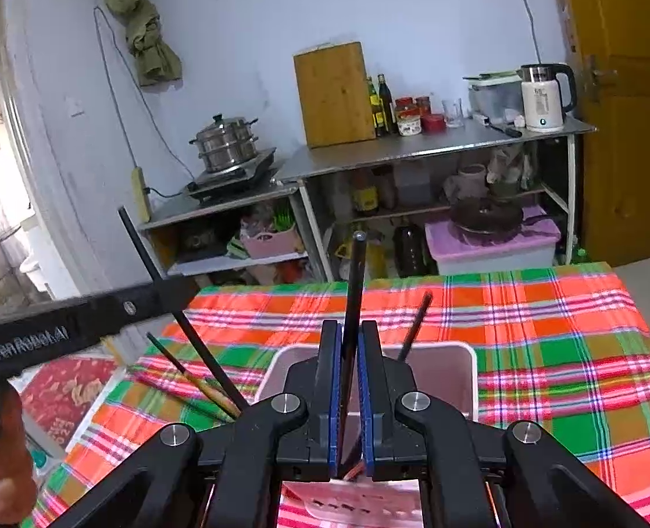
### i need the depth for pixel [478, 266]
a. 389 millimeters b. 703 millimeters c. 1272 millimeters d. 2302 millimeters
c.

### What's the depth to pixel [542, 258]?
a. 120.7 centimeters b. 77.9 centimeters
a.

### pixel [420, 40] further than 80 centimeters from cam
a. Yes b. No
a.

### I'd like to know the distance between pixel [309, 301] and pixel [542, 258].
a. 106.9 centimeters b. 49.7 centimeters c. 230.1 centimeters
a.

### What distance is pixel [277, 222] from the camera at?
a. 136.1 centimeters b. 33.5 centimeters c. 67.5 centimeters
a.

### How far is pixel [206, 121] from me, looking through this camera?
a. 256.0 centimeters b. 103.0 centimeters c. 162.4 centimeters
c.

